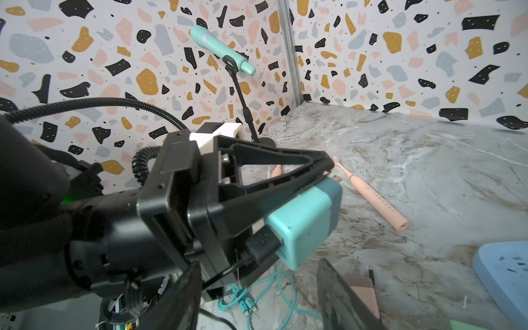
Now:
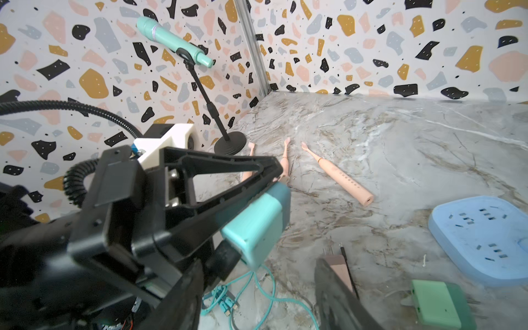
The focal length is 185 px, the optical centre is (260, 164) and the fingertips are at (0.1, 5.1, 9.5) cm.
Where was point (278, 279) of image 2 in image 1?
[300, 290]
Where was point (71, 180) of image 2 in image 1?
[138, 160]
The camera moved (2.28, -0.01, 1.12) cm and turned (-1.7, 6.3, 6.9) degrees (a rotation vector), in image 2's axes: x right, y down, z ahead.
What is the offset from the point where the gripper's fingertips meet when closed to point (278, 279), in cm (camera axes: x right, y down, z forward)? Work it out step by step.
Same point in image 1: (300, 290)
Lens distortion: small, but non-square pixels can throw off triangulation
Estimated depth ≈ 30.3 cm
Right of the camera ≈ 3.1 cm
Down from the camera ≈ 17.6 cm
Offset = (right, down, depth) − fingertips = (3.1, 17.6, 30.3) − (0.1, 5.1, 9.5) = (3.0, 12.5, 20.8) cm
Between the fingers? no
